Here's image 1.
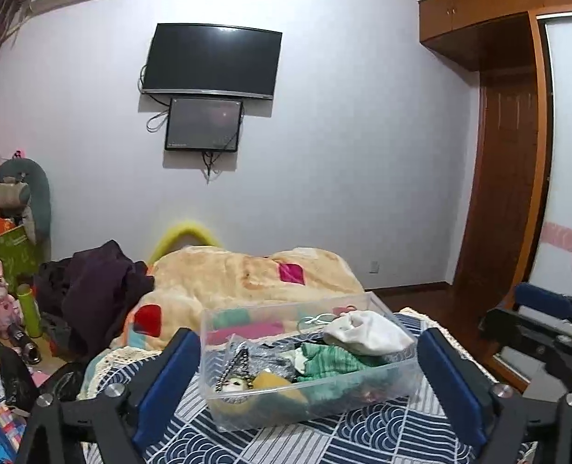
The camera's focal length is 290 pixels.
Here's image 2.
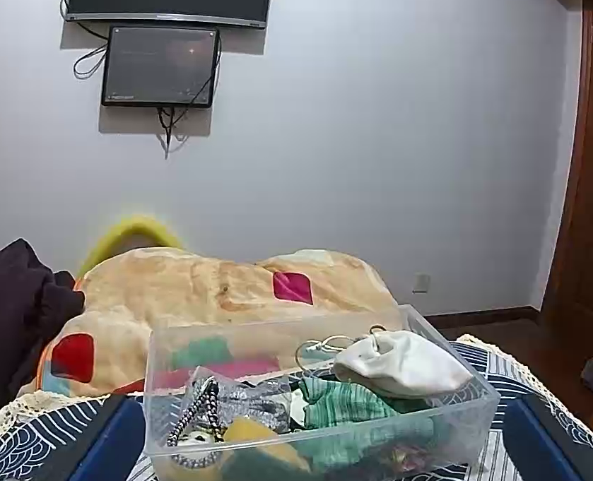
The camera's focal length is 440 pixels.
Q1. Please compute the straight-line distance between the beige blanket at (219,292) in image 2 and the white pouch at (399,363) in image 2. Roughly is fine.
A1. About 57 centimeters.

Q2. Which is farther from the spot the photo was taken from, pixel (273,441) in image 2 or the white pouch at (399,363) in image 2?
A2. That's the white pouch at (399,363) in image 2.

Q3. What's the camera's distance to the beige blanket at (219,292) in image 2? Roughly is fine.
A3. The camera is 84 centimeters from the beige blanket at (219,292) in image 2.

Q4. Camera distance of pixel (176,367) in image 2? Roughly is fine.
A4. I'd estimate 39 centimeters.

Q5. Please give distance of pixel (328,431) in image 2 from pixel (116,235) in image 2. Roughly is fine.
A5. That's roughly 145 centimeters.

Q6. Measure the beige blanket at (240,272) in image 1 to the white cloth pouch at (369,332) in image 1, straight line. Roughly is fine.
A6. It's about 58 centimeters.

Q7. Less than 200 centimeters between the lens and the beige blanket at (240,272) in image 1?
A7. Yep.

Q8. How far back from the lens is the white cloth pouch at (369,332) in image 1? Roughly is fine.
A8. Approximately 31 centimeters.

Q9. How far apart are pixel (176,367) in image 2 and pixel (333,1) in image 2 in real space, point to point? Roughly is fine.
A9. They're about 161 centimeters apart.

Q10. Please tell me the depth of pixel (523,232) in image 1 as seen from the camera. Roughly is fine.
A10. It's about 152 centimeters away.

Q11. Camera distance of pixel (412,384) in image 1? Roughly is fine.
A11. 29 centimeters from the camera.

